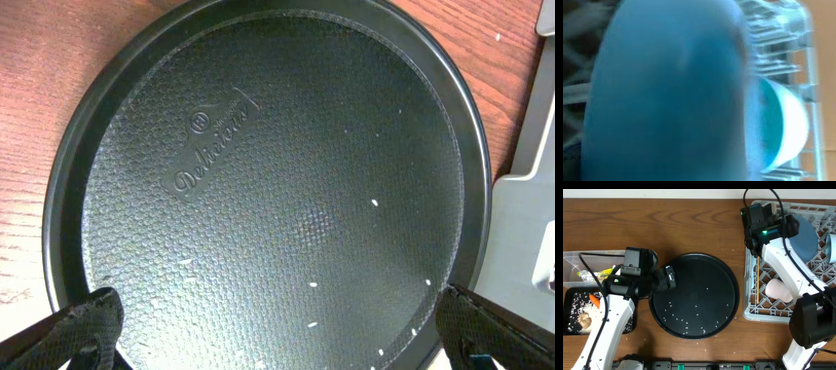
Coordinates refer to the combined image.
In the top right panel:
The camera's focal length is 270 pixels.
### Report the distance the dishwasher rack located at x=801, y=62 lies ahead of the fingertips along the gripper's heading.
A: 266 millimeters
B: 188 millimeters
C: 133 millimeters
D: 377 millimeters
D: 377 millimeters

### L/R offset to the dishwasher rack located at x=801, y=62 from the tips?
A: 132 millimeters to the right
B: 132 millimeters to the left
A: 132 millimeters to the right

